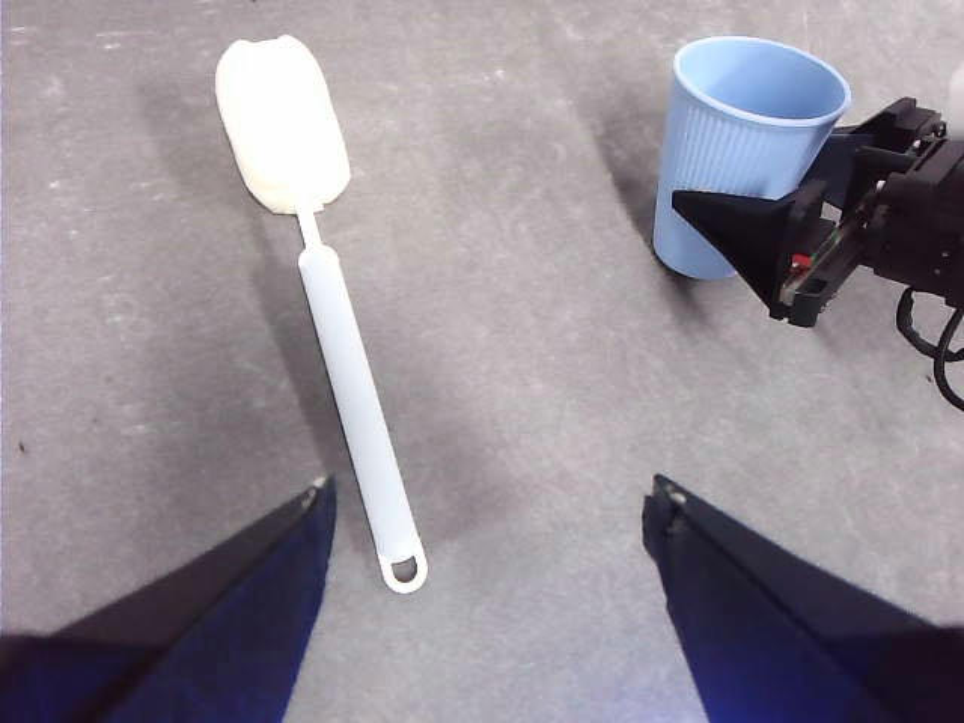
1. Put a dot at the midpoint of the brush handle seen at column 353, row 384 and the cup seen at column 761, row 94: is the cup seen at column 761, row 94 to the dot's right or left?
Right
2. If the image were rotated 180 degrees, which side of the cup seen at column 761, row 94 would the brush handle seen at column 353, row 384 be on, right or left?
Right
